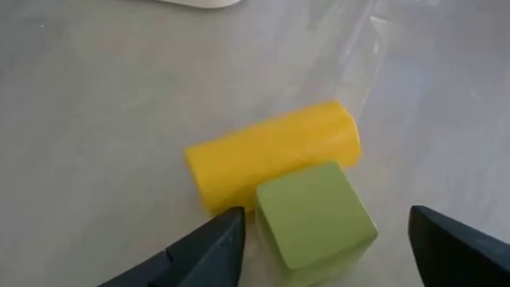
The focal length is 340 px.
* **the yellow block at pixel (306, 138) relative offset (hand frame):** 0.9 cm to the left, 2.3 cm up and 1.9 cm forward
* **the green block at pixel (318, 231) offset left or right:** 0.6 cm to the left
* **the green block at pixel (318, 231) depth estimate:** 9.8 cm
